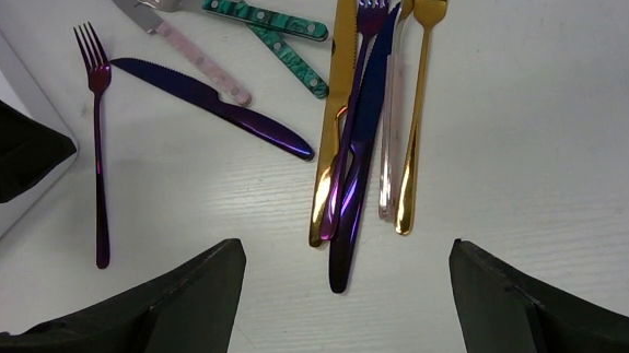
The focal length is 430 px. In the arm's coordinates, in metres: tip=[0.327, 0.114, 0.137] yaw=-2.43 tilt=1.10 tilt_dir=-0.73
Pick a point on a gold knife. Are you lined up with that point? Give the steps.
Gold knife: pixel (346, 10)
Where the gripper would land if lowered straight down: (399, 268)
Gap right in the image: about -0.034 m
Gap up in the image: about 0.192 m
Image right, in the arm's axes = (cos(yaw), sin(yaw)) = (cos(-2.43), sin(-2.43)) = (-0.757, -0.653)
Image up, in the arm's axes = (-sin(yaw), cos(yaw)) = (0.653, -0.757)
Move = gap right * image right + gap up * image up = -0.034 * (-0.757, -0.653) + 0.192 * (0.653, -0.757) = (0.151, -0.123) m
Target = tip + move = (0.327, 0.114) + (0.151, -0.123) = (0.478, -0.009) m
Length of the move = sqrt(0.151^2 + (-0.123)^2) = 0.195 m
Lined up (within 0.02 m)? 0.195 >= 0.02, so no
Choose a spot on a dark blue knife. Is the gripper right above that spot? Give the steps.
Dark blue knife: pixel (174, 82)
Where the gripper would land if lowered straight down: (399, 268)
Gap right in the image: about -0.179 m
Gap up in the image: about 0.152 m
Image right, in the arm's axes = (cos(yaw), sin(yaw)) = (cos(-2.43), sin(-2.43)) = (-0.757, -0.653)
Image up, in the arm's axes = (-sin(yaw), cos(yaw)) = (0.653, -0.757)
Move = gap right * image right + gap up * image up = -0.179 * (-0.757, -0.653) + 0.152 * (0.653, -0.757) = (0.235, 0.002) m
Target = tip + move = (0.327, 0.114) + (0.235, 0.002) = (0.562, 0.116) m
Length of the move = sqrt(0.235^2 + 0.002^2) = 0.235 m
Lined up (within 0.02 m)? 0.235 >= 0.02, so no
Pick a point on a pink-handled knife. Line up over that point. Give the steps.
Pink-handled knife: pixel (144, 16)
Where the gripper would land if lowered straight down: (399, 268)
Gap right in the image: about -0.217 m
Gap up in the image: about 0.220 m
Image right, in the arm's axes = (cos(yaw), sin(yaw)) = (cos(-2.43), sin(-2.43)) = (-0.757, -0.653)
Image up, in the arm's axes = (-sin(yaw), cos(yaw)) = (0.653, -0.757)
Move = gap right * image right + gap up * image up = -0.217 * (-0.757, -0.653) + 0.220 * (0.653, -0.757) = (0.308, -0.025) m
Target = tip + move = (0.327, 0.114) + (0.308, -0.025) = (0.635, 0.089) m
Length of the move = sqrt(0.308^2 + (-0.025)^2) = 0.309 m
Lined up before moving (within 0.02 m)? 0.309 >= 0.02, so no
